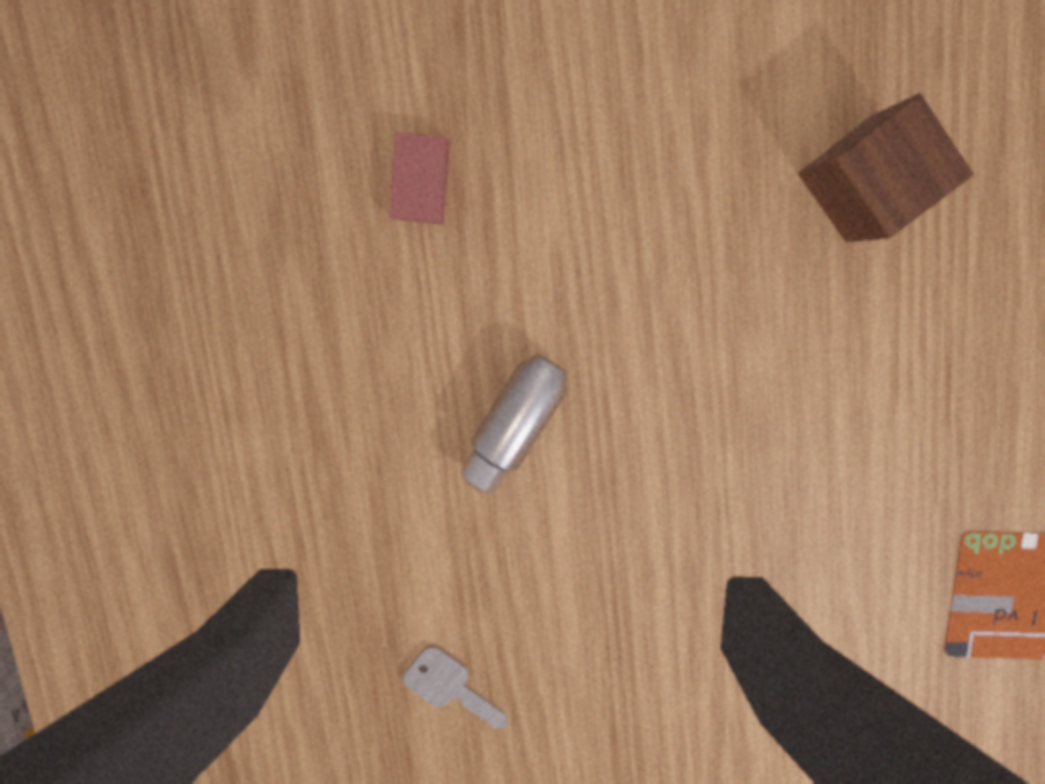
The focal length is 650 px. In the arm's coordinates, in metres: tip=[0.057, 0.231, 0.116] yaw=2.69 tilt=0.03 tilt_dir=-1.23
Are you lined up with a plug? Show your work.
Plug: pixel (515, 422)
Spot straight below the gripper: (522, 447)
Error right in the image ≈ -0.003 m
Error up in the image ≈ 0.009 m
Image right, in the arm's axes = (cos(yaw), sin(yaw)) = (cos(2.69), sin(2.69)) = (-0.900, 0.436)
Image up, in the arm's axes = (-sin(yaw), cos(yaw)) = (-0.436, -0.900)
Move = error right × image right + error up × image up = -0.003 × (-0.900, 0.436) + 0.009 × (-0.436, -0.900) = (-0.001, -0.009) m
New position = tip + move = (0.057, 0.231) + (-0.001, -0.009) = (0.056, 0.222) m
Length of the move = √((-0.001)² + (-0.009)²) = 0.009 m
Lined up (within 0.02 m)? 0.009 < 0.02, so yes
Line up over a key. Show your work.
Key: pixel (449, 685)
Spot straight below the gripper: (522, 447)
Error right in the image ≈ -0.028 m
Error up in the image ≈ -0.107 m
Image right, in the arm's axes = (cos(yaw), sin(yaw)) = (cos(2.69), sin(2.69)) = (-0.900, 0.436)
Image up, in the arm's axes = (-sin(yaw), cos(yaw)) = (-0.436, -0.900)
Move = error right × image right + error up × image up = -0.028 × (-0.900, 0.436) + (-0.107) × (-0.436, -0.900) = (0.072, 0.084) m
New position = tip + move = (0.057, 0.231) + (0.072, 0.084) = (0.129, 0.315) m
Length of the move = √(0.072² + 0.084²) = 0.111 m
Lined up before the move (within 0.02 m)? 0.111 ≥ 0.02, so no
